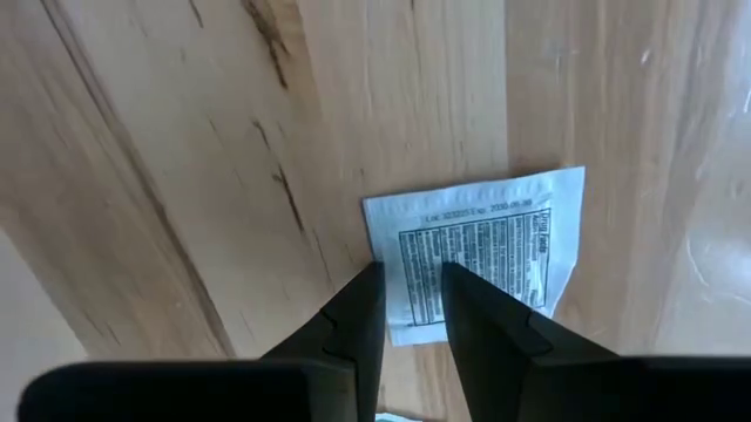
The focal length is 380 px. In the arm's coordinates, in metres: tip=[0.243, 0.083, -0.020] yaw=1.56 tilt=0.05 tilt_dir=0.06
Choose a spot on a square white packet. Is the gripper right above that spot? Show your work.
Square white packet: pixel (487, 253)
Spot straight below the gripper: (419, 270)
Error right in the picture ~ 0.019 m
Error up in the picture ~ 0.005 m
Picture right, in the arm's axes = (cos(yaw), sin(yaw)) = (cos(1.56), sin(1.56)) = (0.011, 1.000)
Picture up, in the arm's axes = (-sin(yaw), cos(yaw)) = (-1.000, 0.011)
Move = error right * picture right + error up * picture up = 0.019 * (0.011, 1.000) + 0.005 * (-1.000, 0.011) = (-0.005, 0.019) m
New position = tip + move = (0.243, 0.083) + (-0.005, 0.019) = (0.238, 0.102) m
Length of the move = sqrt((-0.005)**2 + 0.019**2) = 0.01965 m
Lined up (within 0.02 m)? 0.01965 < 0.02, so yes
